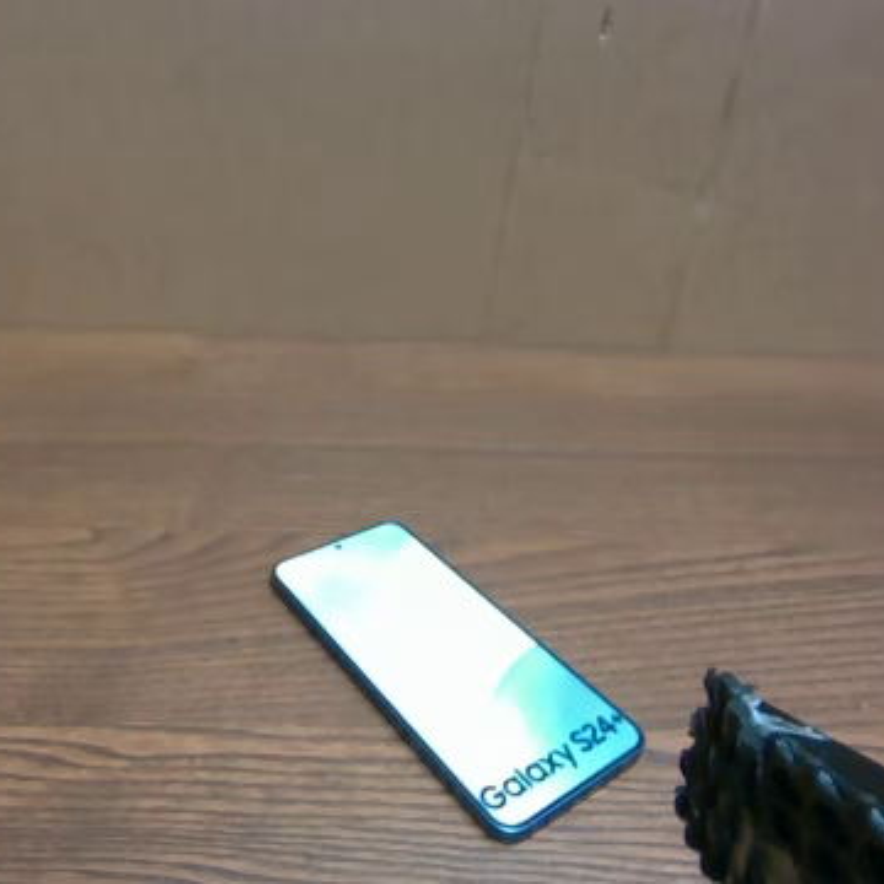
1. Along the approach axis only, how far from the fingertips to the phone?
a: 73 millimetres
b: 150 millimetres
b
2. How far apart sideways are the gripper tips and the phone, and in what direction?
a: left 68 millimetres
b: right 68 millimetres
b
